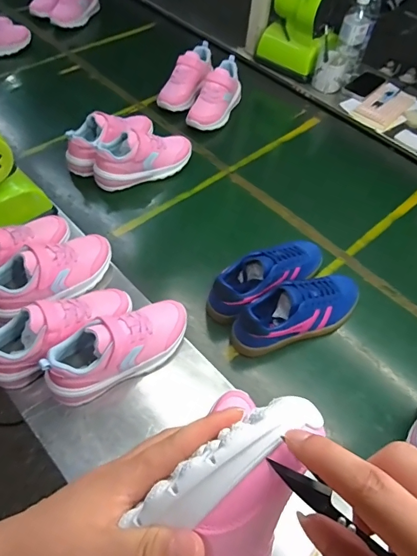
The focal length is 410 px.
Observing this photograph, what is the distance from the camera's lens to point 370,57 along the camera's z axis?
1.78 metres

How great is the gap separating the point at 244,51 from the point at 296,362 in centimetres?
97.9

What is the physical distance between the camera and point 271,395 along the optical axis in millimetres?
684

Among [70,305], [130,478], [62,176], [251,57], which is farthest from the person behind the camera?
[251,57]

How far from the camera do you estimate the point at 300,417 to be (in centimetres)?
21.0

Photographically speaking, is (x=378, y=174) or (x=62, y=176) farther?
(x=378, y=174)

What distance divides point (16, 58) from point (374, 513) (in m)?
1.38

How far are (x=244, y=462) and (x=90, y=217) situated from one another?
73.3 cm

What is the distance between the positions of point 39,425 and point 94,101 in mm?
892

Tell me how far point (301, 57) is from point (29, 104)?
0.76 meters

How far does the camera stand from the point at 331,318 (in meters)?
0.72

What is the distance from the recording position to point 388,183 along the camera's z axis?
3.377 ft

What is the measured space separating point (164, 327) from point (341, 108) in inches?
31.94

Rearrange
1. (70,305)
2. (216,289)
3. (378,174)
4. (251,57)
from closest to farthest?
1. (70,305)
2. (216,289)
3. (378,174)
4. (251,57)

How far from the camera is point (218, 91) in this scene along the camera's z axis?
101.5 cm

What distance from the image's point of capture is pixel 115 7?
1363 mm

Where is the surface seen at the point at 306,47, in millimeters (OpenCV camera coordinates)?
(268, -631, 1108)

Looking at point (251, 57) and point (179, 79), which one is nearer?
point (179, 79)

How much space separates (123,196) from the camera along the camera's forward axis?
3.068ft

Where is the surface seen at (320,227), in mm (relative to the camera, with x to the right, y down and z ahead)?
(296, -134, 1073)

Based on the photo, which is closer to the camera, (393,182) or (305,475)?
(305,475)

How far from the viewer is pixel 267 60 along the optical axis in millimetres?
1188

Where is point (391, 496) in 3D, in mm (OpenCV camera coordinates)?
(70, 83, 154)
